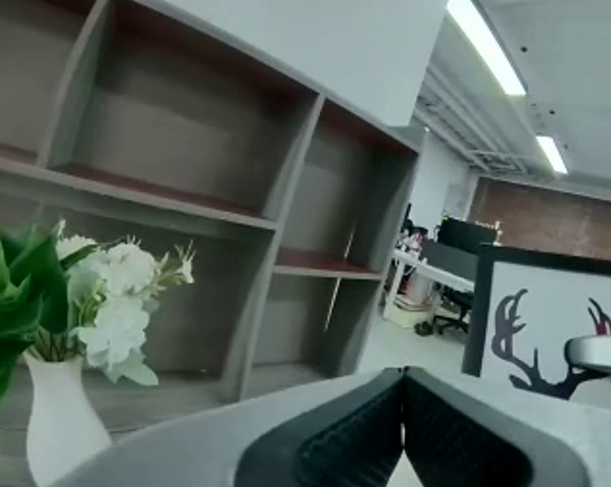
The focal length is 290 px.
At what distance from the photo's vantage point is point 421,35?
0.617 metres

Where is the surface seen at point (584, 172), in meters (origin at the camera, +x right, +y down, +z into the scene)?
(4.445, -1.177, 3.187)

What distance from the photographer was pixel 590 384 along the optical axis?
0.138 meters

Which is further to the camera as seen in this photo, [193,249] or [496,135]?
[496,135]

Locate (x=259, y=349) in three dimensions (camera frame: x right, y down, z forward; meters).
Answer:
(-0.108, 0.231, 0.655)

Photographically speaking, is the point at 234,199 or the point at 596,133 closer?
the point at 234,199

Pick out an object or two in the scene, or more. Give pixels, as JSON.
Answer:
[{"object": "shelf", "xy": [85, 124]}]

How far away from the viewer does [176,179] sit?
0.481 m

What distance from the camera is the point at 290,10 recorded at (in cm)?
47.2

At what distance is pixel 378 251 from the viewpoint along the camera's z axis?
0.605 metres

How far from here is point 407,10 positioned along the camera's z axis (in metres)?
0.575

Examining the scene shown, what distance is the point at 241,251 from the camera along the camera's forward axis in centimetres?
54.8

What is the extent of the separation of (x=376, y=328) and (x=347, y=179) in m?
2.538

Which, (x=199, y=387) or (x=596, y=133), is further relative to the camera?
(x=596, y=133)

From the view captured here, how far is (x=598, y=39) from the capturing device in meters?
1.093

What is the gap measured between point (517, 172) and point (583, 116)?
93.43 inches

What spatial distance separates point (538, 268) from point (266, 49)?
547 mm

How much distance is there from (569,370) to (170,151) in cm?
57.1
